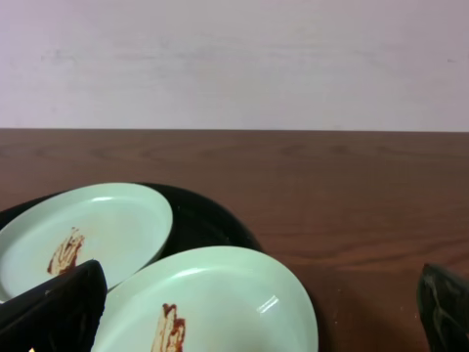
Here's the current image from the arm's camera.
Does the plate at (105, 223) lie left or right of the jaws? Return JSON.
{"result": "left"}
Distance from the jaw tips to the plate at (105, 223) along the approach axis, in cm? Return JSON.
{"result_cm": 23}
